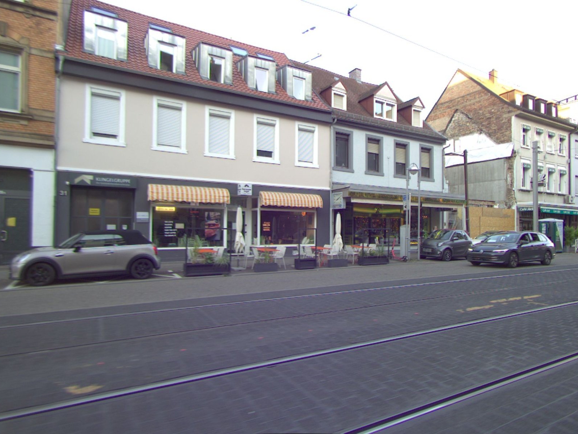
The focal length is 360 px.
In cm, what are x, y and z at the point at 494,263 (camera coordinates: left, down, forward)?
(-870, 187, 1480)

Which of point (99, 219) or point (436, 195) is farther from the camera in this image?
point (436, 195)

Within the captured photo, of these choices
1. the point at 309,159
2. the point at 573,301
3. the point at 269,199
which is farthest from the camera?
the point at 309,159

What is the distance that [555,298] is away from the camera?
7051mm

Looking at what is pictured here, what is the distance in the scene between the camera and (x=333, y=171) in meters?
19.5

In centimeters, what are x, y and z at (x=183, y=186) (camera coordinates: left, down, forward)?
(449, -127, 1531)

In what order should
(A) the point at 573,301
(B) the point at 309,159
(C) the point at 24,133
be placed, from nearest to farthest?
(A) the point at 573,301 → (C) the point at 24,133 → (B) the point at 309,159

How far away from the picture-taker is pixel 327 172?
19.2m

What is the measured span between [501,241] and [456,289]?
823 cm

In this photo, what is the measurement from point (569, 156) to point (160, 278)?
37.7 m

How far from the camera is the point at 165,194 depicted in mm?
14714

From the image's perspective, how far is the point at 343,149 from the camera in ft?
71.7

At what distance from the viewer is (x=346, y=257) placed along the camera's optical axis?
56.4 ft

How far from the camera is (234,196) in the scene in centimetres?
1889

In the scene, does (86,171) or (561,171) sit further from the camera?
(561,171)

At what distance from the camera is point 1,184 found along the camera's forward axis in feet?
42.3

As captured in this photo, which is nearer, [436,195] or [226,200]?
[226,200]

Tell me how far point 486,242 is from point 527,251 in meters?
1.86

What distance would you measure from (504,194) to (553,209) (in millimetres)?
3990

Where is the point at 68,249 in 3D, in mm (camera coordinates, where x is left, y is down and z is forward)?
(6115, 855, 10047)

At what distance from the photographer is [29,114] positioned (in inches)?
510

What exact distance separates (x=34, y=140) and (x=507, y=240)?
18.5 metres

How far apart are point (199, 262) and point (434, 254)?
11.7 m
